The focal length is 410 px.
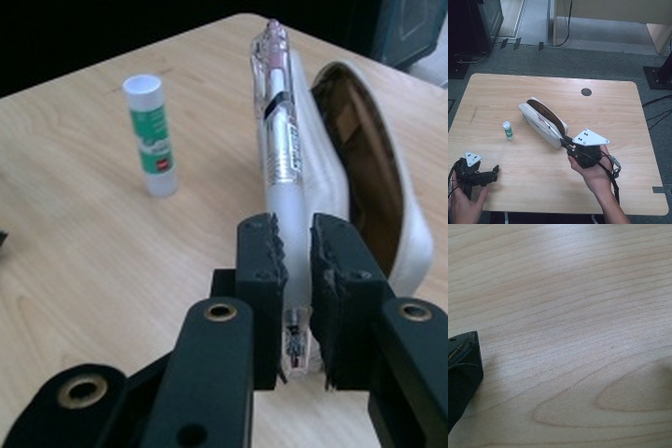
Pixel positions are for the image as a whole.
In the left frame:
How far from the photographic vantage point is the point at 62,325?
265 millimetres

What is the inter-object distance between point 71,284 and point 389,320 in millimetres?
258

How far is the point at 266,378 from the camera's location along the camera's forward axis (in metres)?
0.08

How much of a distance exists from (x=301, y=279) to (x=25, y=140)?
15.23 inches

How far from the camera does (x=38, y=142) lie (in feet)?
1.32

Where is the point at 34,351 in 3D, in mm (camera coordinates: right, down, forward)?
(-114, 77, 255)

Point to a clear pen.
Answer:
[281,113]

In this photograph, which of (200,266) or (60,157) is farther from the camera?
(60,157)

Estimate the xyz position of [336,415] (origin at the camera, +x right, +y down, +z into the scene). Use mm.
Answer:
(62, 105, 218)

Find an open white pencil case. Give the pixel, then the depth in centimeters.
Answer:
(382, 178), 21.2 centimeters

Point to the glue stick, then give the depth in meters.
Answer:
(153, 131), 0.296 meters

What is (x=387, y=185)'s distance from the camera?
20.4cm

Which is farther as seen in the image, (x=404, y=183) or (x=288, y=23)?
(x=288, y=23)

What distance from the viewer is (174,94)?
0.46m

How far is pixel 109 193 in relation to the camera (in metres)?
0.35

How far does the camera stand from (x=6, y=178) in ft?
1.21

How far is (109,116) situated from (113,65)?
0.375 ft

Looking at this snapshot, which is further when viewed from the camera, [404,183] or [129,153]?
[129,153]

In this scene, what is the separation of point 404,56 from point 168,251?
5.529ft

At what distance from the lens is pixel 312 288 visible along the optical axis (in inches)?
3.48
